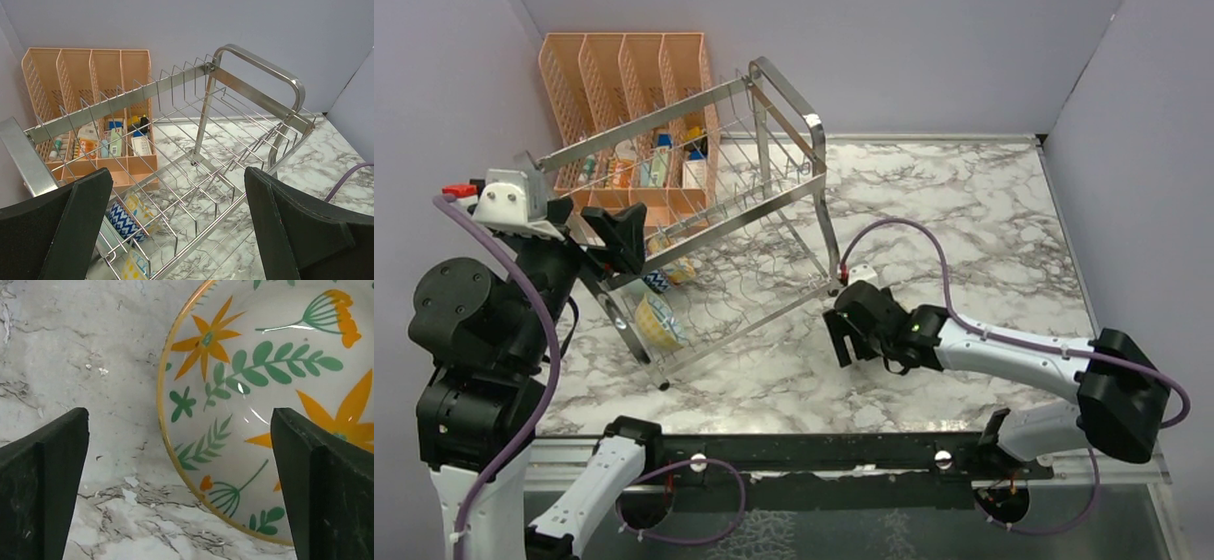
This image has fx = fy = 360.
lateral correction for the floral bowl at (324,387) ... Right
the floral bowl at (324,387) ahead of fingertips along the approach axis ... 29mm
